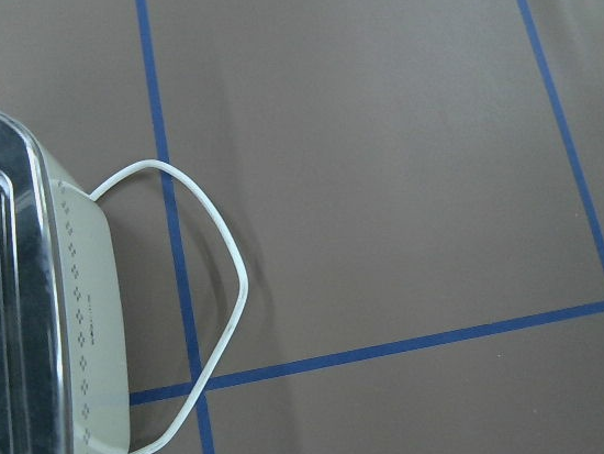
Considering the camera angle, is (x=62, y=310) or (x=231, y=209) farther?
(x=231, y=209)

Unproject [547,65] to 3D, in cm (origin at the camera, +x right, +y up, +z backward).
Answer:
(25.7, 16.9, -54.7)

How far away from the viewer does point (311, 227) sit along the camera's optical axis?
0.475 m

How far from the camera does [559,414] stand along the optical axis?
46.2 centimetres

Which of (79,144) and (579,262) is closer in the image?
(79,144)

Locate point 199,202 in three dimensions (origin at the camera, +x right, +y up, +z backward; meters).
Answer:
(-0.094, 0.022, -0.467)

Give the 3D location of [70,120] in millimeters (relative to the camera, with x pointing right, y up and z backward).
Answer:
(-215, 99, -469)

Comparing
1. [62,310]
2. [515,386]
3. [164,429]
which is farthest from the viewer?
[515,386]

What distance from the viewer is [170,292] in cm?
44.5

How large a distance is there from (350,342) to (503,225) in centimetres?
18.8

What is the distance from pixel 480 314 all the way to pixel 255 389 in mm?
217

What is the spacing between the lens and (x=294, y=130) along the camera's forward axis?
0.495 meters

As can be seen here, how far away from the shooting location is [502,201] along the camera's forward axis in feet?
1.654

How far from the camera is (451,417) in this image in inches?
17.73

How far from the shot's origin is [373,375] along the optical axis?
45.0 cm

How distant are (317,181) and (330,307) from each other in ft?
0.388

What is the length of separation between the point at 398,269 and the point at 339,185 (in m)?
0.096

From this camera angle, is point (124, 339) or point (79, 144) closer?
point (124, 339)

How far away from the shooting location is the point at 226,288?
45.2 cm

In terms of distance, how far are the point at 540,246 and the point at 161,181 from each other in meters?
0.365

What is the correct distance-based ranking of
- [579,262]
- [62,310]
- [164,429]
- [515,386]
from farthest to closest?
[579,262]
[515,386]
[164,429]
[62,310]

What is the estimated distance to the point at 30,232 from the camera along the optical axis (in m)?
0.266

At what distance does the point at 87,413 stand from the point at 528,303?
39.1 centimetres
